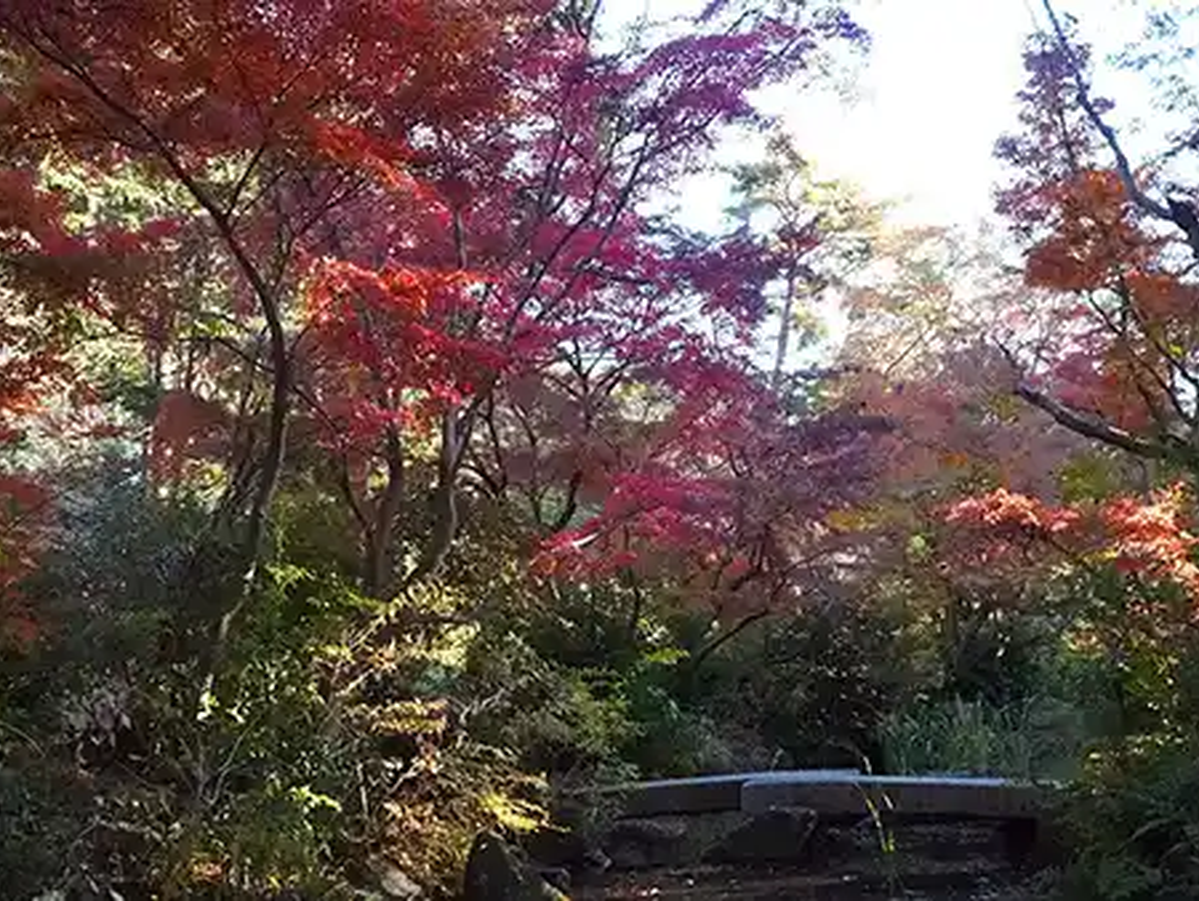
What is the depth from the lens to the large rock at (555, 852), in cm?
628.5
